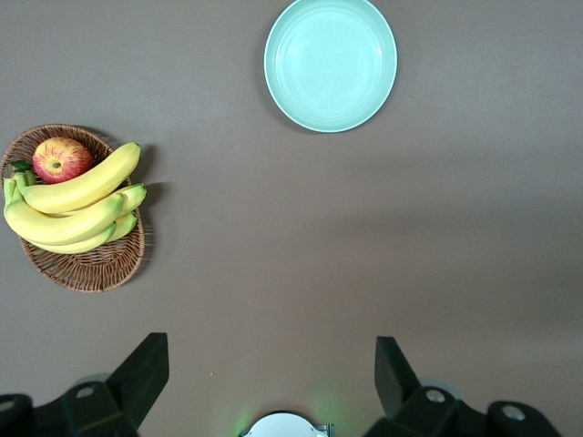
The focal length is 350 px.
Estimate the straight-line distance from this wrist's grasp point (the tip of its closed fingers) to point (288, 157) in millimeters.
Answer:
451

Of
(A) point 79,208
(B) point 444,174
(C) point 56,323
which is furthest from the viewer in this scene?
(C) point 56,323

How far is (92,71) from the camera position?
54.0 centimetres

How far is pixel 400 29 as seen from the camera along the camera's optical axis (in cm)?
53.7

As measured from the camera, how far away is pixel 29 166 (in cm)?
52.5

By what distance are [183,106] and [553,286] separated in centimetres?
73.5

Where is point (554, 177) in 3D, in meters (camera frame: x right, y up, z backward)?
(0.448, 0.078, -0.603)

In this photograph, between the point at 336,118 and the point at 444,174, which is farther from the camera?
the point at 444,174

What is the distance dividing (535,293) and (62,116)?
2.896 ft

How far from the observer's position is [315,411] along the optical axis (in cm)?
71.5

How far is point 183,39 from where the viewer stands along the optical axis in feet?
1.748

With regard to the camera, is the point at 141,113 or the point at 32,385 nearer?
the point at 141,113

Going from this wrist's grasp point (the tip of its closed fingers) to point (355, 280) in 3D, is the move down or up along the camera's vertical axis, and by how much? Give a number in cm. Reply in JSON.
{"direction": "down", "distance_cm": 4.4}

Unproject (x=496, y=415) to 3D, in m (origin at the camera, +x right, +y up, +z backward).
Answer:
(0.055, -0.052, -0.095)

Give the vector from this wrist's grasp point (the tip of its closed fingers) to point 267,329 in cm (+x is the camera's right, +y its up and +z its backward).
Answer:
(-4.0, -13.9, -49.9)

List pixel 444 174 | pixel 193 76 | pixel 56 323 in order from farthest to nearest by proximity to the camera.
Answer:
1. pixel 56 323
2. pixel 444 174
3. pixel 193 76

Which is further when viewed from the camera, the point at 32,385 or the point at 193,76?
the point at 32,385

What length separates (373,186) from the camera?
598 mm

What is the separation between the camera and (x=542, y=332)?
68.2cm

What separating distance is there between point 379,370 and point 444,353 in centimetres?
63.7

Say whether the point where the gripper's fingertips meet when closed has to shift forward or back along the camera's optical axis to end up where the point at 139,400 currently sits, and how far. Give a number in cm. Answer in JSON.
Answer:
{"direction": "back", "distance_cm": 4.1}

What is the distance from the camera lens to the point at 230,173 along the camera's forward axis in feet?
1.926

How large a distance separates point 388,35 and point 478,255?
40.6 centimetres

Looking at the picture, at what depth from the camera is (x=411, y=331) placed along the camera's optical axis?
67.3 cm

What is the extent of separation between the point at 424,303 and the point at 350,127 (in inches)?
14.00

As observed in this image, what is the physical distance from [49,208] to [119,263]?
0.486 feet

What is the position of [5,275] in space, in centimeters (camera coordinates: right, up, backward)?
(-51.3, -9.4, -62.3)
